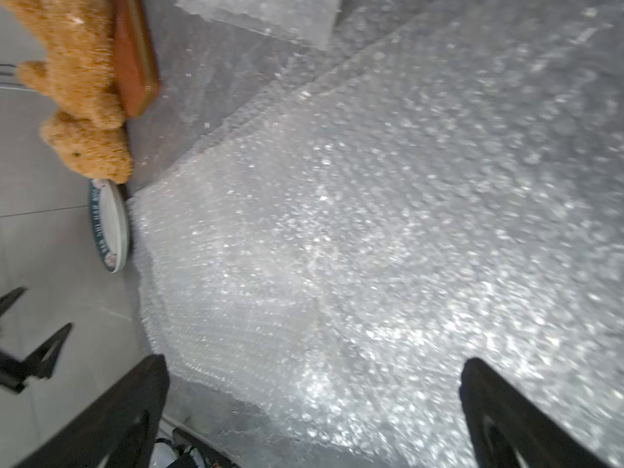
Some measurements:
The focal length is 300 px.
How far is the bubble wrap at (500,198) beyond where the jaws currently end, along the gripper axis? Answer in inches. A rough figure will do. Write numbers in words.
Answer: four inches
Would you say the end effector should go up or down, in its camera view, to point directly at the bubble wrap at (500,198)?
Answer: up
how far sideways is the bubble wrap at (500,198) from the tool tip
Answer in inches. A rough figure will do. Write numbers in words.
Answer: right four inches
